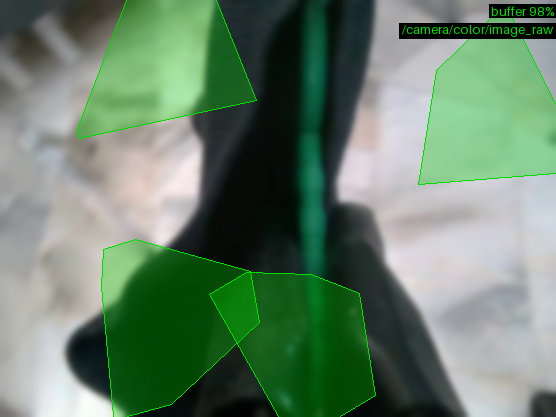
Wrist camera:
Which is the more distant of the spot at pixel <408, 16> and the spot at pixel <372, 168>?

the spot at pixel <408, 16>

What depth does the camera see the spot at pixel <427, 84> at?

915 mm

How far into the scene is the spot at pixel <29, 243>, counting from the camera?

911 mm

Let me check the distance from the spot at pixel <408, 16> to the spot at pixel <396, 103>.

319 mm

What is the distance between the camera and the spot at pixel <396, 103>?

906 mm

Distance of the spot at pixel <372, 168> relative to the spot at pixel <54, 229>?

840 mm

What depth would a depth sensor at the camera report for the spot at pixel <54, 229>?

916 mm

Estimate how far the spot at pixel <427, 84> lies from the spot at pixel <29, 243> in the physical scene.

1135 mm

